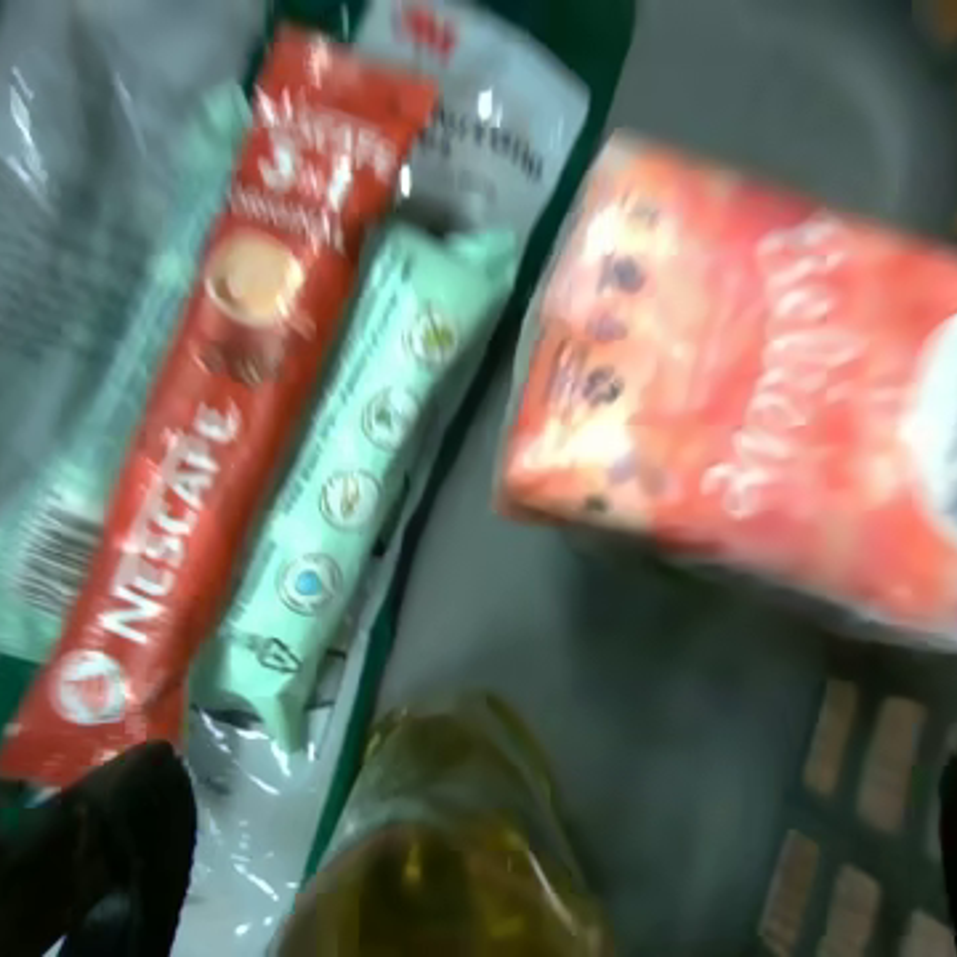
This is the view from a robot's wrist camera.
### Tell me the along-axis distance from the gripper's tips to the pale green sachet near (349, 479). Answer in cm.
approximately 8.8 cm

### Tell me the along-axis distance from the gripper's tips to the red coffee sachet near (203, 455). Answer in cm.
approximately 7.8 cm

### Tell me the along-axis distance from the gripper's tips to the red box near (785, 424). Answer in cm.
approximately 3.4 cm

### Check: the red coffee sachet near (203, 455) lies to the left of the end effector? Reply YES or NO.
YES

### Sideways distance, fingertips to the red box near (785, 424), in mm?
right by 28 mm

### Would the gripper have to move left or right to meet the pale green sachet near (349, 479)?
left

